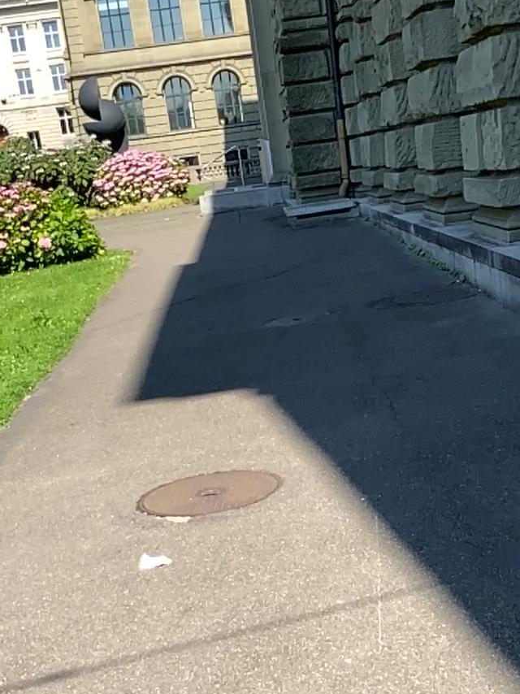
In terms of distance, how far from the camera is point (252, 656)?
3.84m

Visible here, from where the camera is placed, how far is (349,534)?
4.78m

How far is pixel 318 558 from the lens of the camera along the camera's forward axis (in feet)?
15.0

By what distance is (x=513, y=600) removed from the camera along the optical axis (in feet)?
12.8
